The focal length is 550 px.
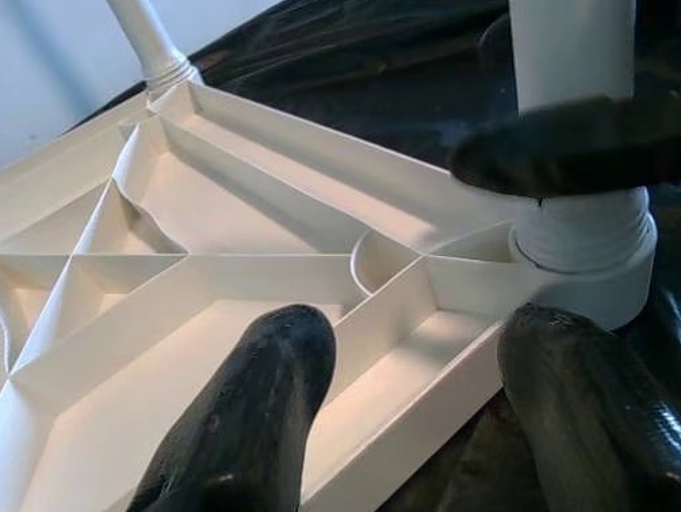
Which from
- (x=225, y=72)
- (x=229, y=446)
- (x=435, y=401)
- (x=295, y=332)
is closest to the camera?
(x=229, y=446)

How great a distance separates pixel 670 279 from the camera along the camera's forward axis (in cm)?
19.3

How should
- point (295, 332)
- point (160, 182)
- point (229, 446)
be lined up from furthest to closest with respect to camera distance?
1. point (160, 182)
2. point (295, 332)
3. point (229, 446)

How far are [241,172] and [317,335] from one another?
244mm

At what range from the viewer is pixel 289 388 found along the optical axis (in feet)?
0.25

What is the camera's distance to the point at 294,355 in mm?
83

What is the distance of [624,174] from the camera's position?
136 mm

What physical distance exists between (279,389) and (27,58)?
73.7 centimetres

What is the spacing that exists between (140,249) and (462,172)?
8.26 inches

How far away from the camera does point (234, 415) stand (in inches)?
2.62

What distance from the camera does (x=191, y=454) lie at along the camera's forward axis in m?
0.06

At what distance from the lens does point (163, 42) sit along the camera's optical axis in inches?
18.17

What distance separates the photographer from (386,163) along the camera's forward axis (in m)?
0.26

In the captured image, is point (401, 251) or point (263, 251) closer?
point (401, 251)

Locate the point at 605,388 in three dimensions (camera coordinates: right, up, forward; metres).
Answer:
(0.033, -0.016, 0.067)

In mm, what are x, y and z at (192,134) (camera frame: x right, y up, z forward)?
(-96, 79, 368)

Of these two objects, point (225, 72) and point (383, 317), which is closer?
point (383, 317)

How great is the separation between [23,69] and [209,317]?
1.905 ft

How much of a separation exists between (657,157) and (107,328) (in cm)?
20.5

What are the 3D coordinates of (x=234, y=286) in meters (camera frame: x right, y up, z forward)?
(-0.045, -0.013, 0.243)

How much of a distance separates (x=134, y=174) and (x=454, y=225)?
23.9 cm

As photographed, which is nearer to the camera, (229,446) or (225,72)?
(229,446)

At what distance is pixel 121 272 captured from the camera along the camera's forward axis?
269 mm
